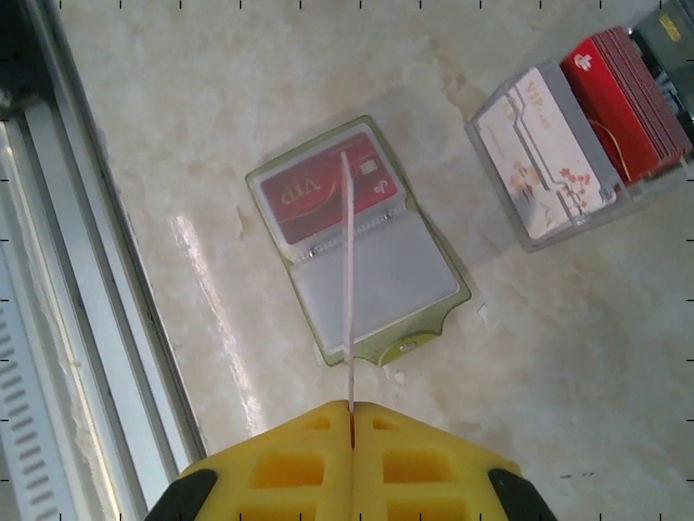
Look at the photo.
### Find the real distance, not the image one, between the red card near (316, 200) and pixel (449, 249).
10.1 cm.

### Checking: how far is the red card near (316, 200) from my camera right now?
30.4 cm.

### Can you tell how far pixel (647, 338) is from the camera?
27.9 cm.

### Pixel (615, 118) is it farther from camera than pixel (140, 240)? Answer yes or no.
No.

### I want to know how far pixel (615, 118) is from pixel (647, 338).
14.4 cm.

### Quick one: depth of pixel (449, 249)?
30.2 cm.

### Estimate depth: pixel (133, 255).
33.0 cm.

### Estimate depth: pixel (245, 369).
30.2 cm.

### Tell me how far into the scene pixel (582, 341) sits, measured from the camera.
28.2 cm.

